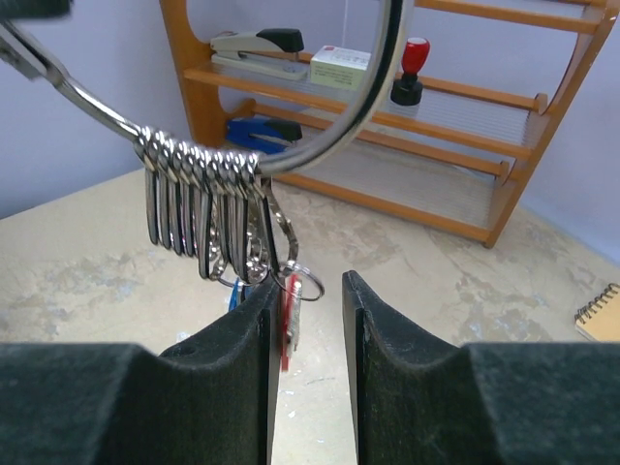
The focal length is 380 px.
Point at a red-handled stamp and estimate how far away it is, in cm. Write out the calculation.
Position in the image: (412, 68)
Endpoints: (404, 106), (416, 38)
Apparent span = sqrt((416 - 404)**2 + (106 - 38)**2) = 69 px
Physical span ~ 8.1 cm
Depth = focal length * physical span / apparent span = 380 * 8.1 / 69 = 44.6 cm
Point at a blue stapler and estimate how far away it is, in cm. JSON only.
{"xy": [263, 131], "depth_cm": 65.0}
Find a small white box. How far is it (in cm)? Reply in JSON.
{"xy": [340, 66], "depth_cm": 50.9}
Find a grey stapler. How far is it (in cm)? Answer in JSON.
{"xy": [254, 45], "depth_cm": 53.9}
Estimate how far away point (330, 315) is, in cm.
46.0
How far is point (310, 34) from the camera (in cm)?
75.1
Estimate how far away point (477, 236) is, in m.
0.528
